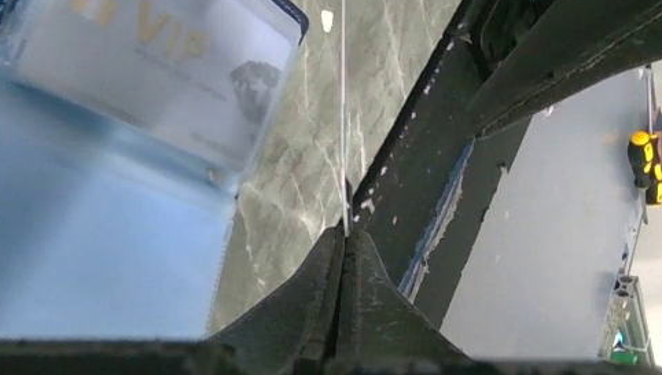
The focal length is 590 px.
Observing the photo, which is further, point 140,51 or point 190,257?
point 190,257

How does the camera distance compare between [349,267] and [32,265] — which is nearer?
[349,267]

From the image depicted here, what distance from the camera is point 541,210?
19.61 inches

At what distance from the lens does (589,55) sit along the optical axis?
0.373 ft

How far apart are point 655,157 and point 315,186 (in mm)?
643

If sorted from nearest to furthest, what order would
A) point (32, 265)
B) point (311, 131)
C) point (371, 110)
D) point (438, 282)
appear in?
point (32, 265)
point (311, 131)
point (371, 110)
point (438, 282)

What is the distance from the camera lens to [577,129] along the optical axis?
563 millimetres

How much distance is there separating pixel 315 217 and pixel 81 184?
4.67 inches

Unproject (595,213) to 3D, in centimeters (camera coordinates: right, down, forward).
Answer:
(29.2, 2.9, 63.5)

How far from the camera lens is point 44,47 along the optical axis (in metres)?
0.16

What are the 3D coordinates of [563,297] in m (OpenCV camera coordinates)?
(0.229, 0.108, 0.570)

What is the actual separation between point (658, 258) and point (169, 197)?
1261 millimetres

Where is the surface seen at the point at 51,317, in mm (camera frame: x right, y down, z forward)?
(-76, 35, 168)

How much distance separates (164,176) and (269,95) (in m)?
0.05

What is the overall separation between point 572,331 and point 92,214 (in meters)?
0.55

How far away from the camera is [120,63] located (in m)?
0.18

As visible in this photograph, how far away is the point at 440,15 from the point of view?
344 mm

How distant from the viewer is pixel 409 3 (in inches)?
12.56

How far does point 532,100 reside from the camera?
5.03 inches

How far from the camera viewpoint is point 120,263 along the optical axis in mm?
185

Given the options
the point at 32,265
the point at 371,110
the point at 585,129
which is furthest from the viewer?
the point at 585,129

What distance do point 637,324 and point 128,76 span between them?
2.607ft
